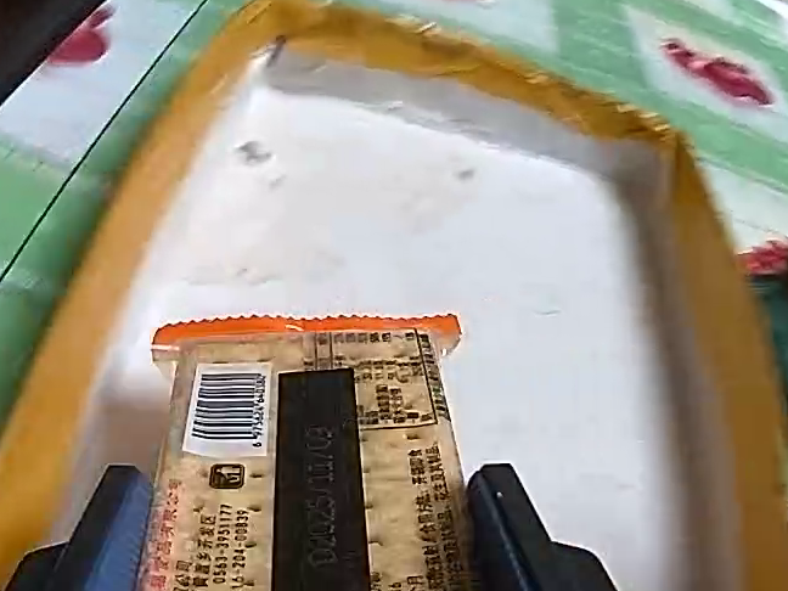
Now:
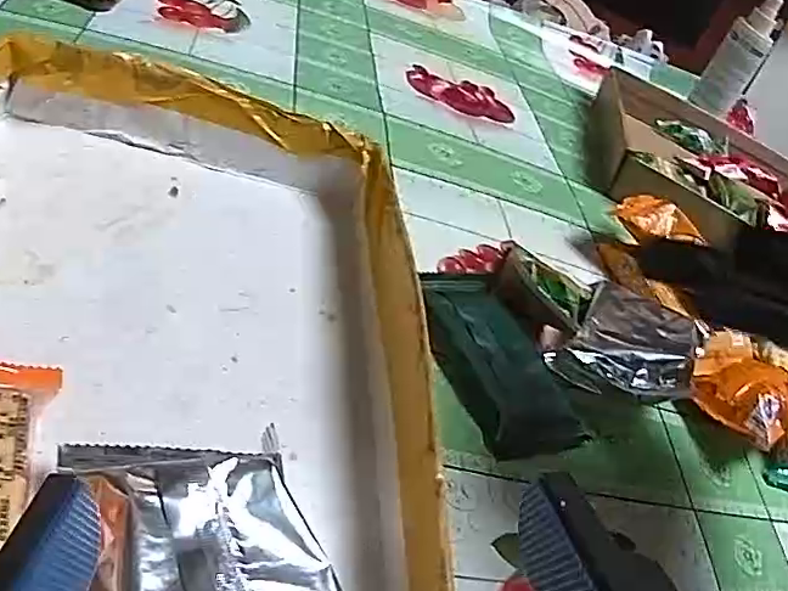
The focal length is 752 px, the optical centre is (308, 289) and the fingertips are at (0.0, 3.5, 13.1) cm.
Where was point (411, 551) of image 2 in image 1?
out of view
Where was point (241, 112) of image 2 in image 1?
[532, 87]
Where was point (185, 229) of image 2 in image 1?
[480, 217]
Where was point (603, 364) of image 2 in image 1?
out of view
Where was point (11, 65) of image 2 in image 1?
[278, 27]
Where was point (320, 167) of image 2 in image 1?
[617, 150]
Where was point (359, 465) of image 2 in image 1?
[687, 493]
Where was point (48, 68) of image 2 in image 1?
[318, 32]
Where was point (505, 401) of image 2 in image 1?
out of view
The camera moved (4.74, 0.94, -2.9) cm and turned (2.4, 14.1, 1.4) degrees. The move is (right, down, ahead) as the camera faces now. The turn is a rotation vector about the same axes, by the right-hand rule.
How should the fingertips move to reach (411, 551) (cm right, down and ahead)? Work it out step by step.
In image 1: out of view, so can't triangulate
Depth by eye: about 21.4 cm
Right of the camera: about 3.1 cm
Down from the camera: about 7.8 cm
Offset = (right, down, depth) - fingertips = (3.1, 7.8, 21.4) - (0.0, 3.5, 13.1) = (3.1, 4.3, 8.3) cm
Between the fingers? no
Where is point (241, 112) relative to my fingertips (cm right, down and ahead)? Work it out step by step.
In image 1: (532, 87)
Lens distortion: too large to triangulate
Depth by eye: about 33.9 cm
Right of the camera: about -3.1 cm
Down from the camera: about -8.2 cm
Offset = (right, down, depth) - fingertips = (-3.1, -8.2, 33.9) - (0.0, 3.5, 13.1) = (-3.1, -11.7, 20.8) cm
Between the fingers? no
